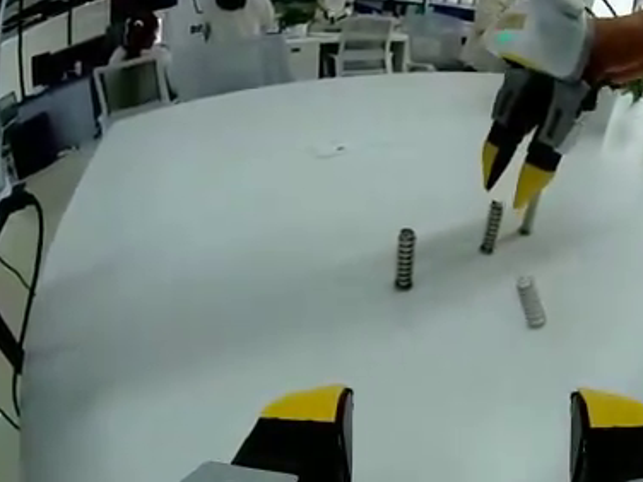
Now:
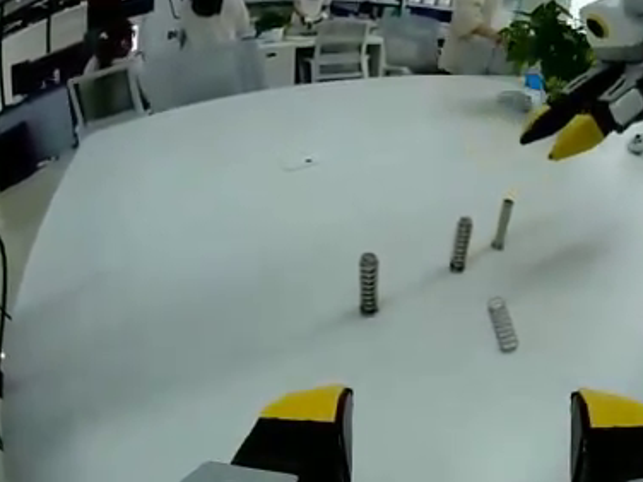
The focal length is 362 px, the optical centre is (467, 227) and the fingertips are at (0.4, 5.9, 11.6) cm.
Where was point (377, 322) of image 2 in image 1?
[411, 297]
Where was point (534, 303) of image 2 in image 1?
[560, 285]
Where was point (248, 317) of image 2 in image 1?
[282, 292]
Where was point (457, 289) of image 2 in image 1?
[487, 270]
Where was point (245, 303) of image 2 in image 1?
[278, 279]
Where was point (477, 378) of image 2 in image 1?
[497, 363]
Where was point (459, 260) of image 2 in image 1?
[489, 242]
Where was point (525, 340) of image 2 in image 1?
[553, 318]
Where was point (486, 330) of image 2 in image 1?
[514, 307]
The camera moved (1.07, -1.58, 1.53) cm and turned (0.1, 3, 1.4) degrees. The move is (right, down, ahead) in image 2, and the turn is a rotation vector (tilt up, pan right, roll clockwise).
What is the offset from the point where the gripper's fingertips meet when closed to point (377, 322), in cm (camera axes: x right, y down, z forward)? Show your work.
Same point in image 1: (411, 297)
Lens distortion: too large to triangulate
Depth by eye ≈ 28.8 cm
Right of the camera ≈ -7.6 cm
Down from the camera ≈ 7.9 cm
Offset = (right, down, depth) - fingertips = (-7.6, 7.9, 28.8) - (0.4, 5.9, 11.6) = (-8.0, 2.0, 17.2) cm
Between the fingers? no
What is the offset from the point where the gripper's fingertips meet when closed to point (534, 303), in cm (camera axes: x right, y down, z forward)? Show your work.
Same point in image 1: (560, 285)
Lens distortion: small
Without the rotation = (560, 285) rotated by (-0.1, -3, -1.4) degrees = (541, 283)
Parallax in y = 283 - 303 = -20 px
Pixels from centre = 283 - 227 = 56 px
Depth = (focal length × move down - pixels from centre × move ahead) / parallax = (362 × (-1.58) - 56 × 1.53) / (-20) = (-571.96 - 85.68) / (-20) = -657.64 / (-20) = 32.9 cm
Right of the camera ≈ 6.2 cm
Down from the camera ≈ 7.1 cm
Offset = (right, down, depth) - fingertips = (6.2, 7.1, 32.9) - (0.4, 5.9, 11.6) = (5.8, 1.2, 21.3) cm
Between the fingers? no
